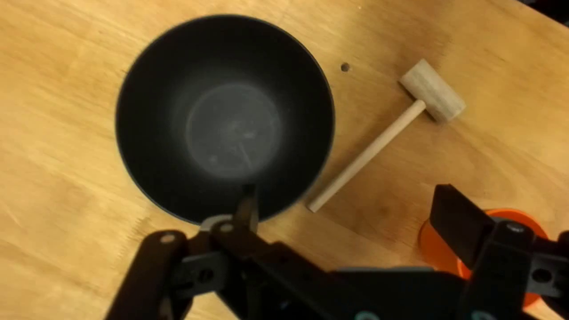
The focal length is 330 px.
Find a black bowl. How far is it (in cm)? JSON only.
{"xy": [226, 107], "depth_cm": 32.0}
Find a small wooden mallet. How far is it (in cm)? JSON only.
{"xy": [421, 81], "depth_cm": 31.1}
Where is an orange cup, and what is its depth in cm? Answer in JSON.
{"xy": [439, 256], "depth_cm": 29.5}
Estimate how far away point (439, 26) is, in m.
0.34
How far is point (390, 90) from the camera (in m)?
0.34
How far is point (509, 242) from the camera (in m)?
0.11
